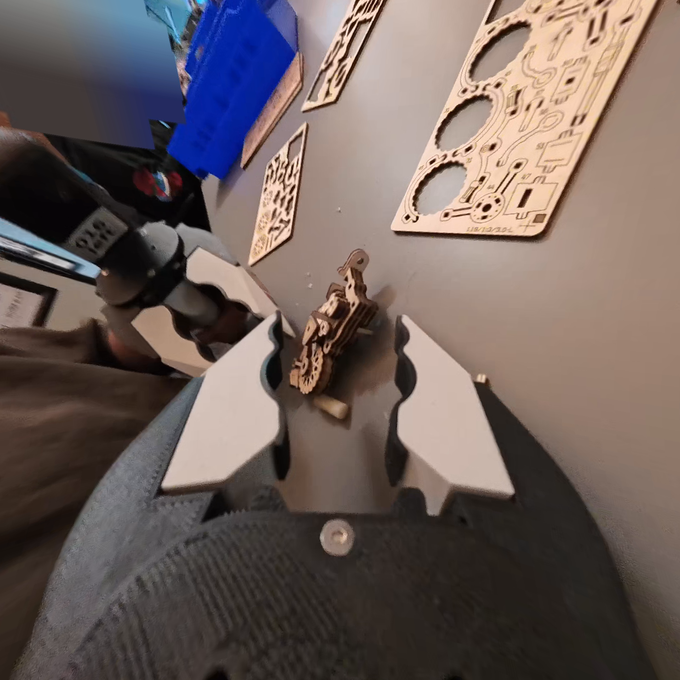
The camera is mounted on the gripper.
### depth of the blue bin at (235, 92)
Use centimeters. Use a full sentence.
From the viewpoint of this photo, the blue bin at (235, 92) is 46.6 cm away.

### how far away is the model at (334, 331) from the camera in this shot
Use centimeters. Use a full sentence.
The z-distance from the camera to the model at (334, 331) is 16.4 cm.

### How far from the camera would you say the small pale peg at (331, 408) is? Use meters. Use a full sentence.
The camera is separated from the small pale peg at (331, 408) by 0.176 m.

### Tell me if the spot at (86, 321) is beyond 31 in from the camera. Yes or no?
no

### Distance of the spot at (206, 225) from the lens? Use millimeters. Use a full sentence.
Relative to the camera, the spot at (206, 225) sits at a depth of 1146 mm.

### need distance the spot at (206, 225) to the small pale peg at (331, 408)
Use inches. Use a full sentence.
Taking depth into account, the spot at (206, 225) and the small pale peg at (331, 408) are 47.8 in apart.

